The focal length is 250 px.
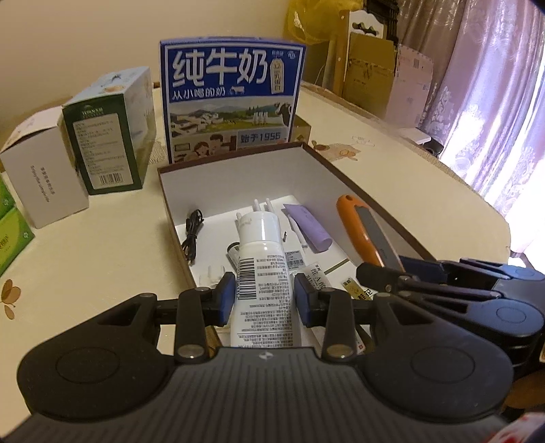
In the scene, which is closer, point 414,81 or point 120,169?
point 120,169

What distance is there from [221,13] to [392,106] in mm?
870

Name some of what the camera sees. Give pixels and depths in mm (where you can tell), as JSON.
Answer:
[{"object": "coiled black cable", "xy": [191, 239]}, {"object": "lilac tube", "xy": [308, 227], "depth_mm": 401}, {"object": "white box", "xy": [41, 181]}, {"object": "green box", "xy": [109, 136], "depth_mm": 373}, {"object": "blue milk carton", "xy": [232, 99], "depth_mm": 362}, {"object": "cream bench", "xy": [85, 259], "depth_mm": 330}]

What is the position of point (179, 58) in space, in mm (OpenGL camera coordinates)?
(-118, 217, -287)

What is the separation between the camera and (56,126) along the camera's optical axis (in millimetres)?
285

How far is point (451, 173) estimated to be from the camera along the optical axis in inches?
26.89

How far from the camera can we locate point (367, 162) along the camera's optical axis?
643 mm

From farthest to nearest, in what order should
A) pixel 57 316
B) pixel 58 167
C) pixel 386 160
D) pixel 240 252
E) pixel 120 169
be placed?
pixel 386 160 → pixel 120 169 → pixel 58 167 → pixel 57 316 → pixel 240 252

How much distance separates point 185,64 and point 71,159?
0.260 m

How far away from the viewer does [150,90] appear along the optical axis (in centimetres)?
54.8

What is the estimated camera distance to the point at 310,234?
1.294 feet

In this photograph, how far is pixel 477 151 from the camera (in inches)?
44.36

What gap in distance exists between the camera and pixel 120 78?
40.9 cm

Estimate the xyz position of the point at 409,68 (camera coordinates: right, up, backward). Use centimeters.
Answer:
(62.3, 63.5, -82.8)

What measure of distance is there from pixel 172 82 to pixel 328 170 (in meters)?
0.268

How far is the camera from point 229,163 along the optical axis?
37.7 centimetres

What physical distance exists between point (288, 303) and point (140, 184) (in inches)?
16.94

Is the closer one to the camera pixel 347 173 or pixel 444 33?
pixel 347 173
